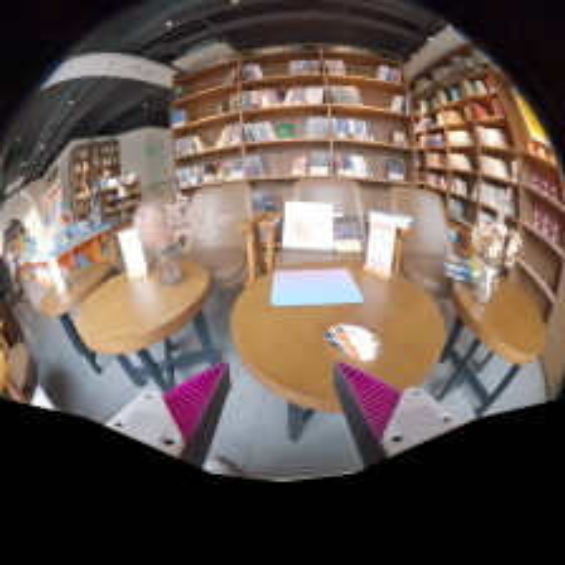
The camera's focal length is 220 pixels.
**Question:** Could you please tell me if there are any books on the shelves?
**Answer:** Yes, there are books on the shelves.

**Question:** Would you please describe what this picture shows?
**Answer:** A gripper with magenta ribbed fingers faces round wooden tables and chairs in a room lined with bookshelves, with a pink-and-blue rectangular item and a fan-shaped item on the nearest table.

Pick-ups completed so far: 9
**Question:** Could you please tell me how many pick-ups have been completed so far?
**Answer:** 9 pick-ups

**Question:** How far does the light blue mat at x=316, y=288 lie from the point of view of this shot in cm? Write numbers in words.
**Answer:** Sixty-seven centimetres

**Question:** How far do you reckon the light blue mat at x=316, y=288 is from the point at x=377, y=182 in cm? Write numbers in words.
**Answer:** One hundred ninety-eight centimetres

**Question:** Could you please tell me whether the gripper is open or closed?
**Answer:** The gripper is open.

